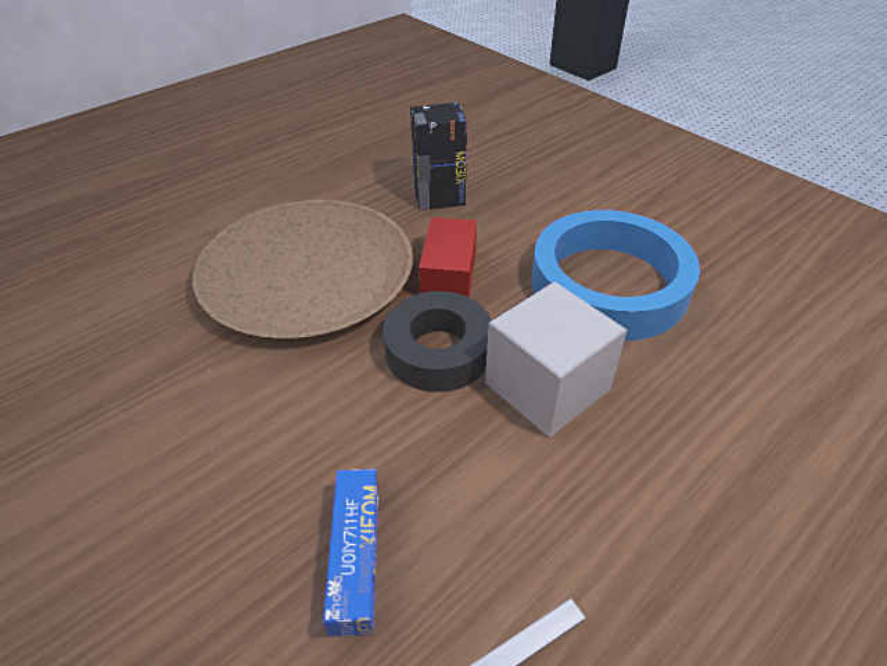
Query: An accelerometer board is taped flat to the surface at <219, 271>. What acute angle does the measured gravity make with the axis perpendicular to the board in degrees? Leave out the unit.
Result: 32
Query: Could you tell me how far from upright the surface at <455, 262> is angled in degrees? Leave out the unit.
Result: 89
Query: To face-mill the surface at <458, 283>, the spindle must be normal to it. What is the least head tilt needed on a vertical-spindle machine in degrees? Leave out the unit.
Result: 90
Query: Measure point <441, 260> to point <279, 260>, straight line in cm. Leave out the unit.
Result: 11.7
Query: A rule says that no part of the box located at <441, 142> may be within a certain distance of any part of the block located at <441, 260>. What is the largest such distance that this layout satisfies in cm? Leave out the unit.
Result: 4.6
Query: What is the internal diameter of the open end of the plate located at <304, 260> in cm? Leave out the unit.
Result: 13.4
